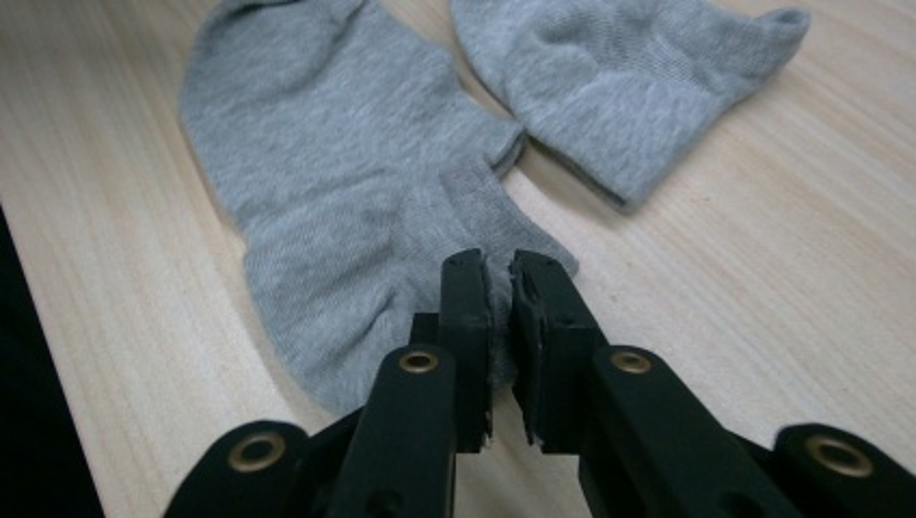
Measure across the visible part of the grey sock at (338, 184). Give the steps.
Actual span ~ 7.5 cm
Edge pixels: (237, 226), (499, 119)
Span in pixels = sqrt((499 - 237)**2 + (226 - 119)**2) = 283 px
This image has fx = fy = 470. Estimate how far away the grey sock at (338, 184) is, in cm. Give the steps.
Depth = focal length * actual span / span in pixels = 470 * 7.5 / 283 = 12.5 cm
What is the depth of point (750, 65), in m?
0.131
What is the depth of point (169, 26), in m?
0.168
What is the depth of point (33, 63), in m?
0.162
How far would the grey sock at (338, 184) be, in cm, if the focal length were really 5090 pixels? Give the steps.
Depth = focal length * actual span / span in pixels = 5090 * 7.5 / 283 = 134.9 cm
